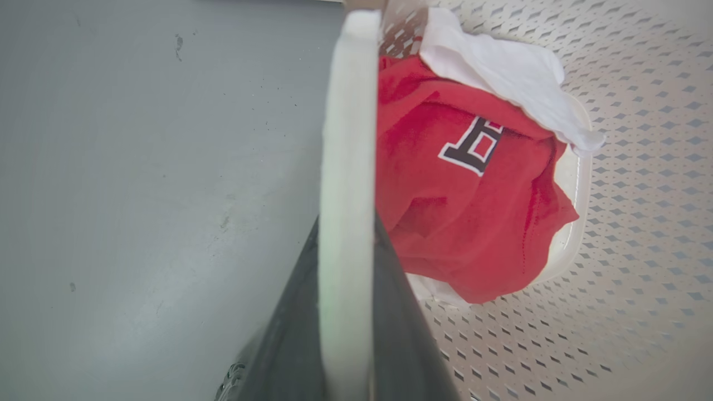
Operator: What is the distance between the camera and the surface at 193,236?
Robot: The surface at 193,236 sits about 43.0 centimetres away.
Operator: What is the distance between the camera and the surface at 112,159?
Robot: The surface at 112,159 sits about 40.7 centimetres away.
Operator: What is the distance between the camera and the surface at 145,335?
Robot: The surface at 145,335 sits about 41.5 centimetres away.
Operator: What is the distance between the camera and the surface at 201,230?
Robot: The surface at 201,230 sits about 43.3 centimetres away.
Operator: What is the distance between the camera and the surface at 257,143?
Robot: The surface at 257,143 sits about 44.9 centimetres away.
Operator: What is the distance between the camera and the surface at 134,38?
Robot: The surface at 134,38 sits about 40.7 centimetres away.
